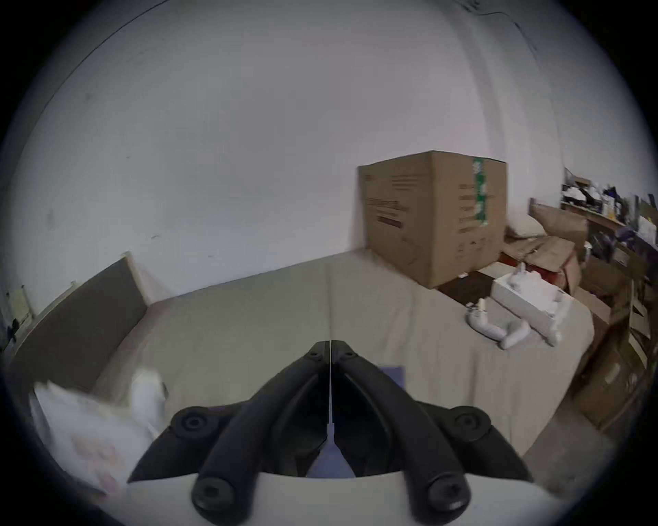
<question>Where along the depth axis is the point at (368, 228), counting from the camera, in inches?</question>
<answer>44.1 inches</answer>
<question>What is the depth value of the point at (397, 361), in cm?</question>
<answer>41.7 centimetres</answer>
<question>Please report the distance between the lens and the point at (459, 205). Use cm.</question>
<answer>57.7 centimetres</answer>
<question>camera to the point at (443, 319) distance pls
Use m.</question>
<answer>0.510 metres</answer>
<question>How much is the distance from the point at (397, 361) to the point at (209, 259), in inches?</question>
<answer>41.3 inches</answer>
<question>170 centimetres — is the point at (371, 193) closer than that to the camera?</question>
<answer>yep</answer>
